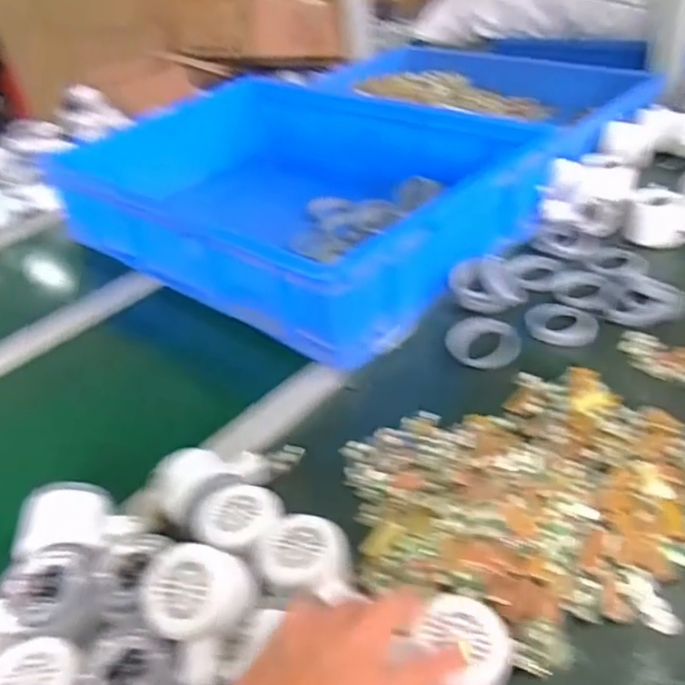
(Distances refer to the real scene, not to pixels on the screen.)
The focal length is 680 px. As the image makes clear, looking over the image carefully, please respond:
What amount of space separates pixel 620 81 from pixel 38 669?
1.133 m

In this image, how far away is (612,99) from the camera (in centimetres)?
112.9

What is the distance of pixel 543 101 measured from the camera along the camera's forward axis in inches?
48.01

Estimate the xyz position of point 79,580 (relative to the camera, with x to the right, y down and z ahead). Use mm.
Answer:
(-181, 164, 477)

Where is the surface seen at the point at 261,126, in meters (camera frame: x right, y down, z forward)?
(-0.131, -0.350, 1.121)

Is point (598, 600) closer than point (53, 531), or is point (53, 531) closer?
point (598, 600)

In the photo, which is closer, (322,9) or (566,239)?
(566,239)

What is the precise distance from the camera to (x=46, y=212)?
3.581 ft

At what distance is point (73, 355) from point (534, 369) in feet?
1.703

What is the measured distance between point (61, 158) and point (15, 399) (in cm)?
42.3

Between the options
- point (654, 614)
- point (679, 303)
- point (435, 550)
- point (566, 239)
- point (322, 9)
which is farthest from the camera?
point (322, 9)

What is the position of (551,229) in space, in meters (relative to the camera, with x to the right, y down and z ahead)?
(0.257, -0.138, 0.831)

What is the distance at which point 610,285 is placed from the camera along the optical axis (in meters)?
0.728

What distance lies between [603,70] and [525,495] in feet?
2.962

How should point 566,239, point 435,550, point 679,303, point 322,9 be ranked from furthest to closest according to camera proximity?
point 322,9, point 566,239, point 679,303, point 435,550

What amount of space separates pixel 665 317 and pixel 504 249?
211mm

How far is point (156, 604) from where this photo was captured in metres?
0.429

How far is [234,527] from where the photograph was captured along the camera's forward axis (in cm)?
49.2

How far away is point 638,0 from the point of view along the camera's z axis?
1.106m

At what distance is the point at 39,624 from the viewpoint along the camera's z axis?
18.01 inches

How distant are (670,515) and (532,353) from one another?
21.1cm

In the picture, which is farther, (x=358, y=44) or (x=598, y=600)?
(x=358, y=44)

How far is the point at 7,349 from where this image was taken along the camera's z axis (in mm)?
791
